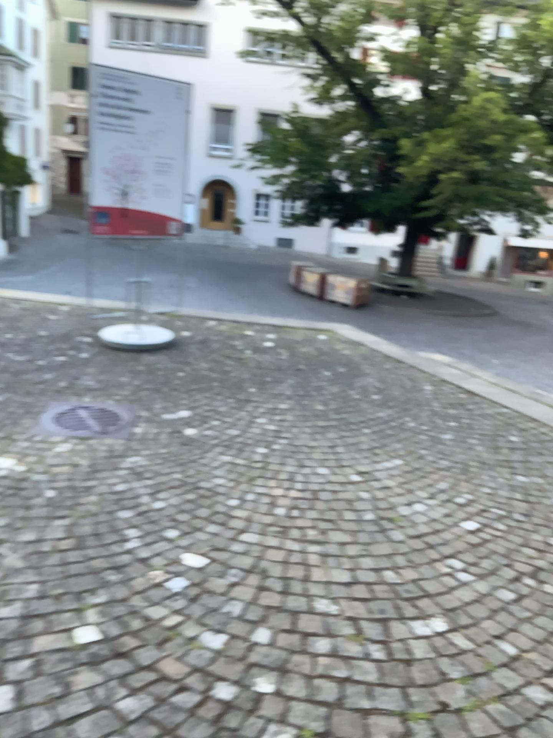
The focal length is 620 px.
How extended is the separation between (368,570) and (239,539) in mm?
546

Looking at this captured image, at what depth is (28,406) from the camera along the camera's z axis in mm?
3994

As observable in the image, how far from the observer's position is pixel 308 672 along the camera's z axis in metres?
1.85

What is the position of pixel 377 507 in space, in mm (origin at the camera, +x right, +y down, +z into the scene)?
(492, 706, 3004)

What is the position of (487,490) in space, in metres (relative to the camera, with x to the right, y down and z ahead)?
(1.12, 0.68, 3.30)

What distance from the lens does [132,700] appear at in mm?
1676

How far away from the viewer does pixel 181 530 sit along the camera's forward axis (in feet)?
8.62

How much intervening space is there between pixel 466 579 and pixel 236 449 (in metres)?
1.54

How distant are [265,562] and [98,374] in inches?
107

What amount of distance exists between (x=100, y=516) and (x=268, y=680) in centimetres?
119

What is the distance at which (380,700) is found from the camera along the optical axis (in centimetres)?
177

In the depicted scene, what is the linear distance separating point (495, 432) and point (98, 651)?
10.3 ft

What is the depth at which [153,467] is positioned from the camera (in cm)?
327

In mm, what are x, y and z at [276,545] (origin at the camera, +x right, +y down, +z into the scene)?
(4, 759, 2570)

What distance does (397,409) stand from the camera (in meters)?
4.52

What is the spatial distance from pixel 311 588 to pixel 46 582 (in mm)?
937

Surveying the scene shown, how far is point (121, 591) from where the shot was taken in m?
2.16

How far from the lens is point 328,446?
373 cm
